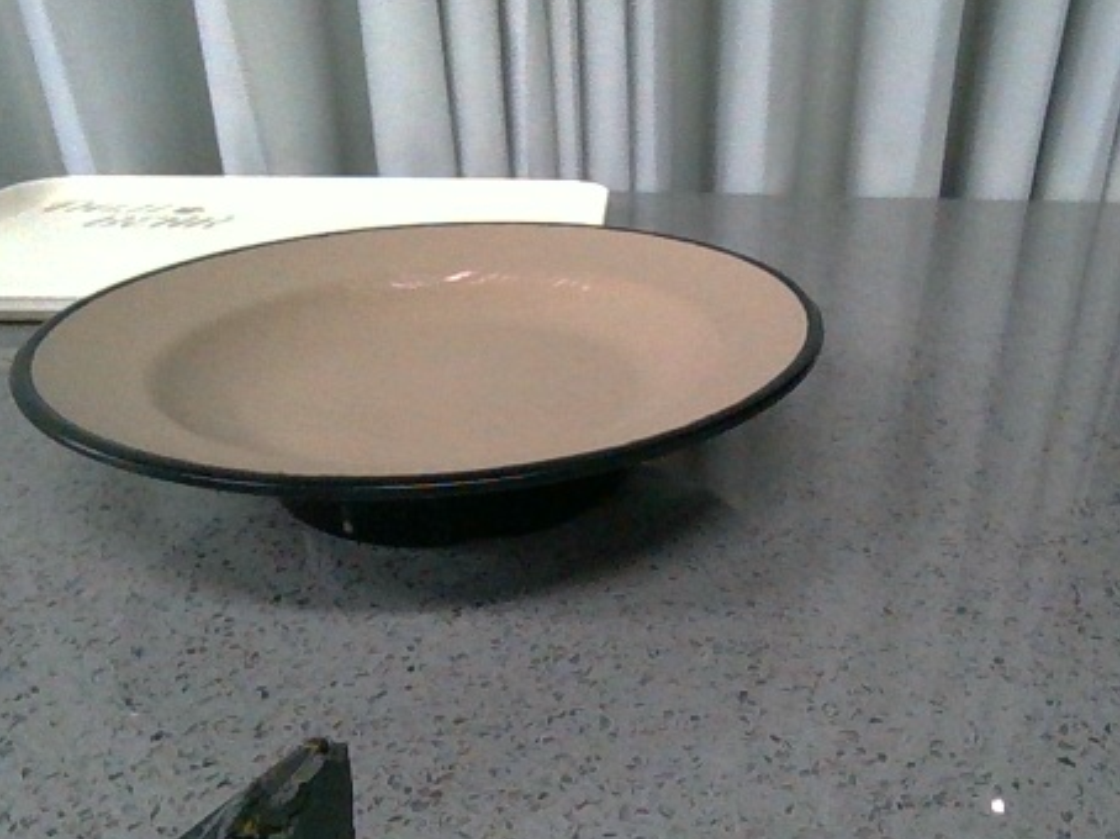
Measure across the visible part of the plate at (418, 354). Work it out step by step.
True span ≈ 19.7 cm
Opposite edges: (16, 402), (810, 369)
Span in pixels = √((810 − 16)² + (402 − 369)²) = 795 px
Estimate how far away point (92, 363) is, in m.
0.28
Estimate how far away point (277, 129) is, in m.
0.68
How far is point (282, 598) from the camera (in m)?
0.24
